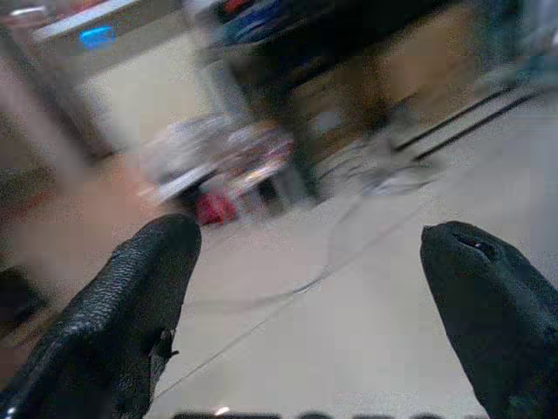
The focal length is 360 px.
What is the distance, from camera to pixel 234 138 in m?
1.182

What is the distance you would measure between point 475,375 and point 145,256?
77mm

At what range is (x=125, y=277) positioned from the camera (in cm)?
6.6

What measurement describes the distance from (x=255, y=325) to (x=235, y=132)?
62.2 centimetres

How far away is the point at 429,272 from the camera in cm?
10.2

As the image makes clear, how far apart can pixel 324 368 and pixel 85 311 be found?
95.1 centimetres

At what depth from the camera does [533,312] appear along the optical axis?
0.063 meters

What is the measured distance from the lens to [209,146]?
1.285 metres

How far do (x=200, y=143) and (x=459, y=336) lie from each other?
1327mm

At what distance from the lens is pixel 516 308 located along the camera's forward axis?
0.065 meters

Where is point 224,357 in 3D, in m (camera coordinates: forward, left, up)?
(1.032, 0.171, -0.433)

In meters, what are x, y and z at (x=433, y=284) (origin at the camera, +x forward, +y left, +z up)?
(0.098, -0.041, -0.021)

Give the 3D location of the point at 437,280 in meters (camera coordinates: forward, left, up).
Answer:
(0.095, -0.041, -0.019)

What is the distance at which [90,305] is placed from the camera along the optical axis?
2.39 inches

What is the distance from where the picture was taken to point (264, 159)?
1285 mm

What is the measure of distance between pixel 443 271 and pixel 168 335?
6.8 centimetres

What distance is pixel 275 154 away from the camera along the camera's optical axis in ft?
4.245
